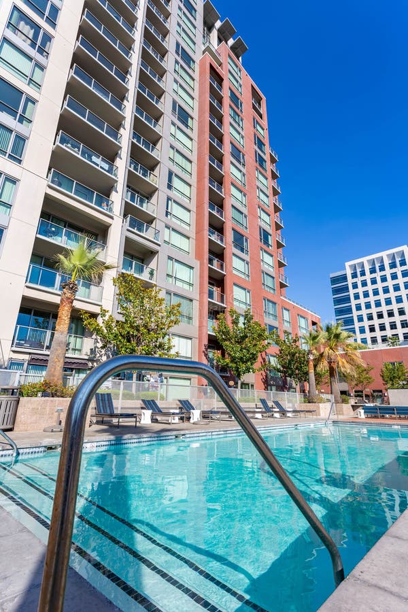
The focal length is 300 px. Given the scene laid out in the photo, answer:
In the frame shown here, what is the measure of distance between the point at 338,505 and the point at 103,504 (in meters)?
3.94

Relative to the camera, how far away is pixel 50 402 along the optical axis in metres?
10.0

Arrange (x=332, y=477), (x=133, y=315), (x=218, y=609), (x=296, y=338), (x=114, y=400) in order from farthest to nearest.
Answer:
(x=296, y=338)
(x=133, y=315)
(x=114, y=400)
(x=332, y=477)
(x=218, y=609)

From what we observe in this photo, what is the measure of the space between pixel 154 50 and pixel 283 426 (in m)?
32.2

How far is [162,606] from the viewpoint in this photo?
94.1 inches

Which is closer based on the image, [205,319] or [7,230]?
[7,230]

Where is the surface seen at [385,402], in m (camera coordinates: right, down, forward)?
(22.18, 11.86, 36.81)

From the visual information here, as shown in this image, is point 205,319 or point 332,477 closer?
point 332,477

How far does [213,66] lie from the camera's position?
32.1 meters

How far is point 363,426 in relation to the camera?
17.3 meters

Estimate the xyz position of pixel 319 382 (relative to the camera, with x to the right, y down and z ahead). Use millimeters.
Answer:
(12214, 8059, 31688)

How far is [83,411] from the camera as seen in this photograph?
122 cm

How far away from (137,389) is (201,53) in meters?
36.7

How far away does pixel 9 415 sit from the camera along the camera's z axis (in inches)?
354

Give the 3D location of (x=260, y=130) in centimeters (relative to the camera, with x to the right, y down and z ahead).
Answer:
(729, -2255, 3859)

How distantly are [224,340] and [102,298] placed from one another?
959 cm

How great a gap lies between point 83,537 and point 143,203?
2247cm

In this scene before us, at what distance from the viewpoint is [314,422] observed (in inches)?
714

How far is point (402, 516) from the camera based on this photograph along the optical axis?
107 inches

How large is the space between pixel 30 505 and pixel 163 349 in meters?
13.3

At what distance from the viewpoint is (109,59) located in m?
23.0

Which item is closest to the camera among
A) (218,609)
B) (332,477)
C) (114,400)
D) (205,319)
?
(218,609)
